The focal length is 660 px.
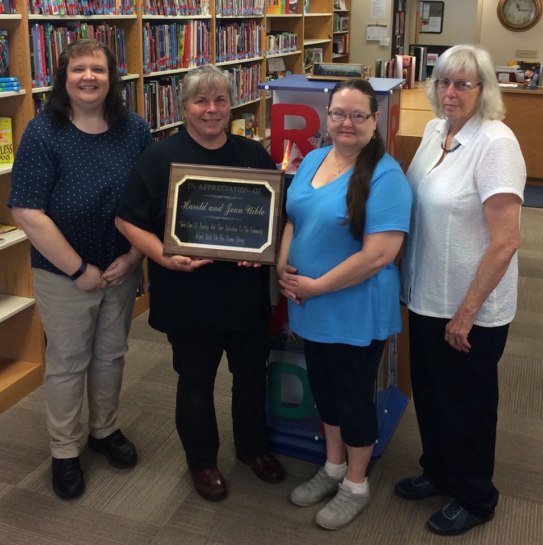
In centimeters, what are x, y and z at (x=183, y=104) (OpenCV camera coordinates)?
(-28, -53, 209)

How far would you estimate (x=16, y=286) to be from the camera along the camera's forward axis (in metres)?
3.20

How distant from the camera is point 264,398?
250 centimetres

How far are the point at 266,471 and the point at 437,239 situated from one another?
3.77ft

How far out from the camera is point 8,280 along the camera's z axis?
3203 millimetres

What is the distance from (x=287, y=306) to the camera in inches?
98.6

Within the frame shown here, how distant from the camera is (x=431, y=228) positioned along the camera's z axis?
2002 millimetres

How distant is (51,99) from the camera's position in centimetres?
218

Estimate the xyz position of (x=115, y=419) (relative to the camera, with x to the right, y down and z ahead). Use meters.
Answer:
(-0.63, 0.59, 2.67)

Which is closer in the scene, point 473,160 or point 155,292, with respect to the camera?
point 473,160

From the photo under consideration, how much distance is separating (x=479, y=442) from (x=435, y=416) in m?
0.19

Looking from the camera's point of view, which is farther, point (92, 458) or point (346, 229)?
point (92, 458)

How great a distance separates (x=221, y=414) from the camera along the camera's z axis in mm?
3025

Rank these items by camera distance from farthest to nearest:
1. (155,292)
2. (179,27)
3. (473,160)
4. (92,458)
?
(179,27) → (92,458) → (155,292) → (473,160)

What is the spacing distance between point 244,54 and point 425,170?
3.58 meters

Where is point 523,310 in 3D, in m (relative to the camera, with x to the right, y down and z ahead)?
(1.62, 0.24, 4.25)

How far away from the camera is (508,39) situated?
8438mm

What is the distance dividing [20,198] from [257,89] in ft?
12.3

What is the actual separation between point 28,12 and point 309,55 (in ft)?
13.9

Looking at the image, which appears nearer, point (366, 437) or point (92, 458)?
point (366, 437)

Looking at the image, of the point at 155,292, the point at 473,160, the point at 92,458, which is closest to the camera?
the point at 473,160

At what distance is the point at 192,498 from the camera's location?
245 centimetres

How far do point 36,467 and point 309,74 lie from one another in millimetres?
1907
